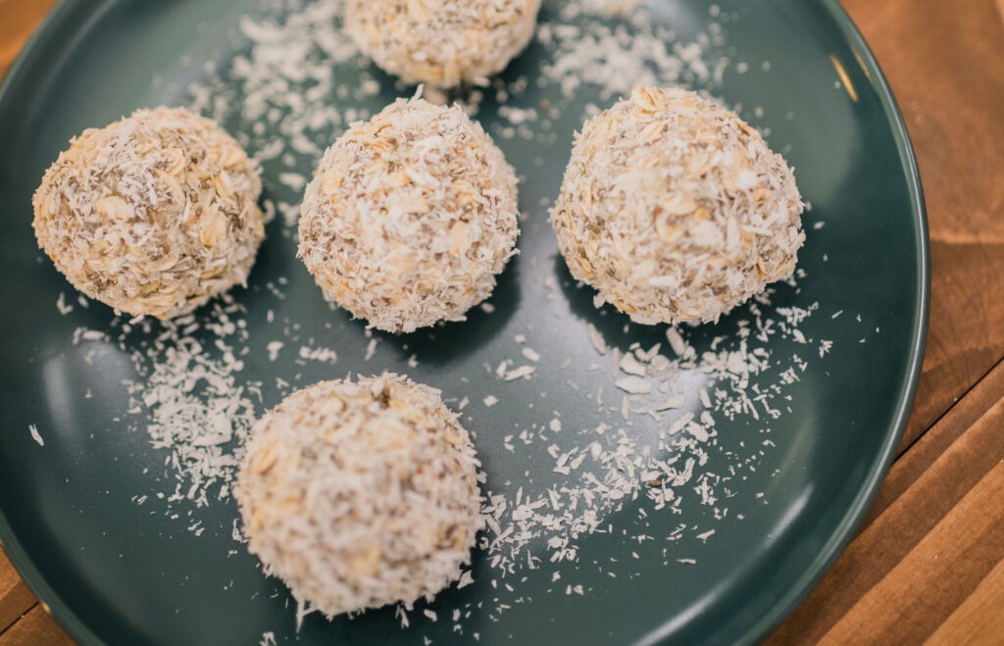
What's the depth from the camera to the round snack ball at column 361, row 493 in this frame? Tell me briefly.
6.6 inches, roughly.

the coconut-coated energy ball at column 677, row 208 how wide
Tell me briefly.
Somewhere near 1.7 inches.

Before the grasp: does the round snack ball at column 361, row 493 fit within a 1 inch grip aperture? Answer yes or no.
no

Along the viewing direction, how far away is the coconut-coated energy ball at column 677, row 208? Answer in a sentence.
The coconut-coated energy ball at column 677, row 208 sits about 6.8 inches away.

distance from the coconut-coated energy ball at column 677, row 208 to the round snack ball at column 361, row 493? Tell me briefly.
Around 2.8 inches, point to point.

